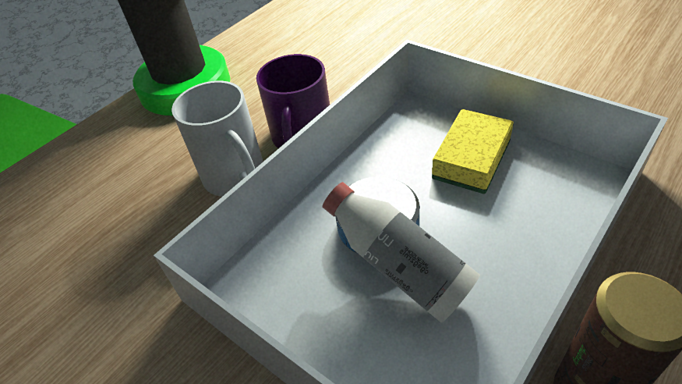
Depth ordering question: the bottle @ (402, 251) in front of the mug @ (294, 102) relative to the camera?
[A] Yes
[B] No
A
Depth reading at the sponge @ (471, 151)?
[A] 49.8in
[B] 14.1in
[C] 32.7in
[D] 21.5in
D
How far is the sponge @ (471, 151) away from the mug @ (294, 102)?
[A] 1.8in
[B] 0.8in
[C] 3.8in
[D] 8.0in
D
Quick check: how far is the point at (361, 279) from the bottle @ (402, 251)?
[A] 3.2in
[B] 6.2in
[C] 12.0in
A
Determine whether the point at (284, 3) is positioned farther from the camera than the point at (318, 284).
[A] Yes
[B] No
A
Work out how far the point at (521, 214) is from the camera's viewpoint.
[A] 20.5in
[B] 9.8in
A
